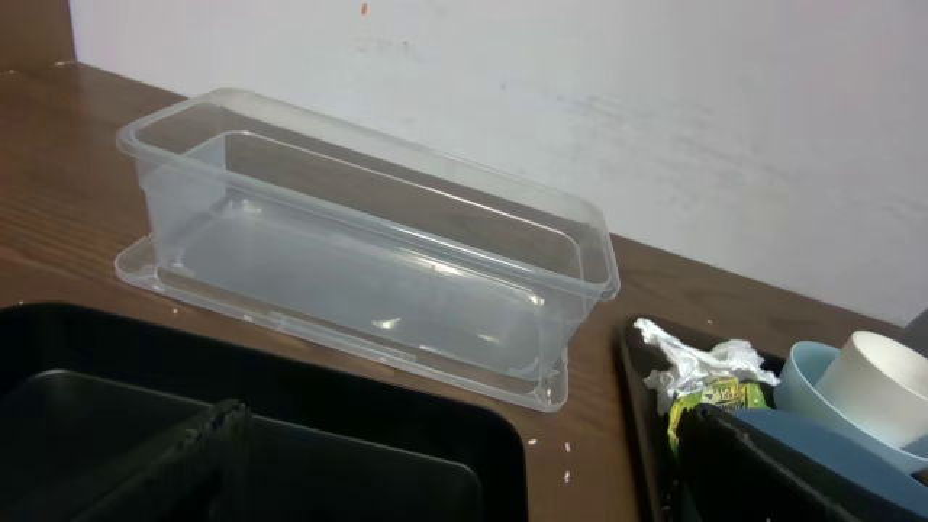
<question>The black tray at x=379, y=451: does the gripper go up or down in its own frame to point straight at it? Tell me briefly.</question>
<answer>It's down.</answer>
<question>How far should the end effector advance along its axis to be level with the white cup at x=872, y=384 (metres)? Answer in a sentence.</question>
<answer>The gripper's remaining advance to be level with the white cup at x=872, y=384 is 0.191 metres.</answer>
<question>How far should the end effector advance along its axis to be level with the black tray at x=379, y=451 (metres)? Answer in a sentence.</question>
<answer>The gripper's remaining advance to be level with the black tray at x=379, y=451 is 0.120 metres.</answer>
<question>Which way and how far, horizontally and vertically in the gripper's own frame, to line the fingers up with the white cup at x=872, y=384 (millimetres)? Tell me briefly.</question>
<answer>Go 289 millimetres to the right and 153 millimetres down.</answer>
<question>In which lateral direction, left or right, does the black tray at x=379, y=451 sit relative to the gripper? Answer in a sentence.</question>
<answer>With the gripper as reference, the black tray at x=379, y=451 sits to the left.</answer>
